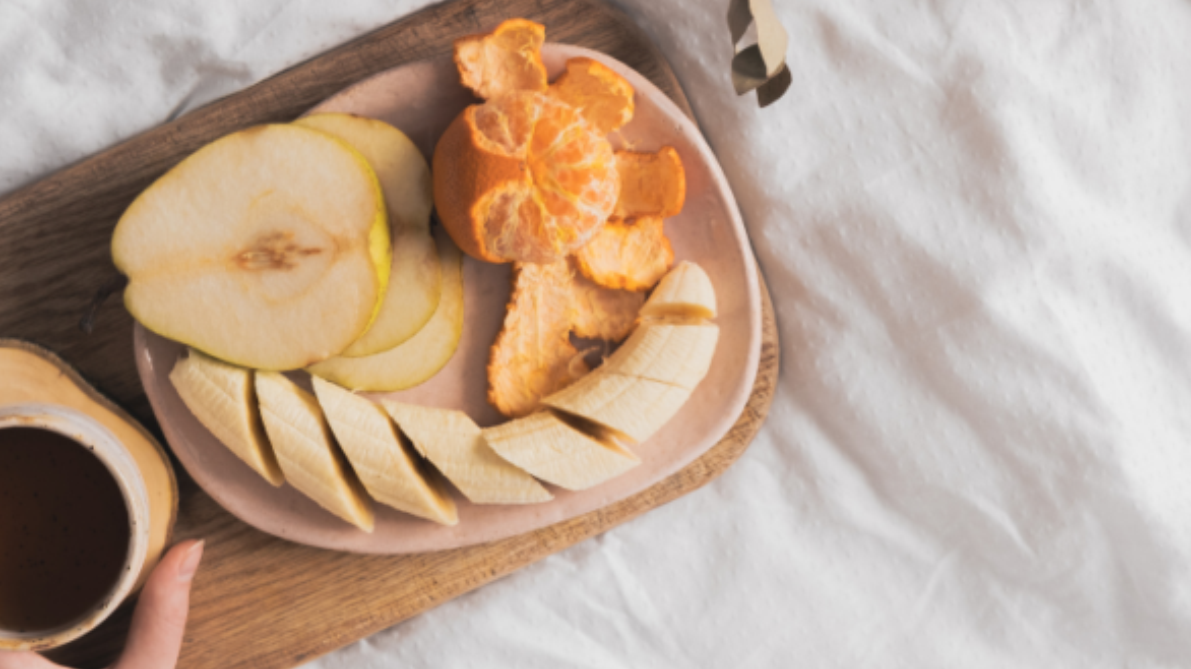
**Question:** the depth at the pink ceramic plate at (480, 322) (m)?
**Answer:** 0.515 m

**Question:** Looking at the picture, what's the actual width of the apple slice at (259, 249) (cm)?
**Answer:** 8.4 cm

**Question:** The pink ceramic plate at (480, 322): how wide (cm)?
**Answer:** 19.9 cm

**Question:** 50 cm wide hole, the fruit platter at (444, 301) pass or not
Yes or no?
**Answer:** yes

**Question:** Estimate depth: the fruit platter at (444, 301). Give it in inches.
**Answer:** 19.9 in

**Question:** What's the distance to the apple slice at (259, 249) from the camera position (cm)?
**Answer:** 47.9 cm

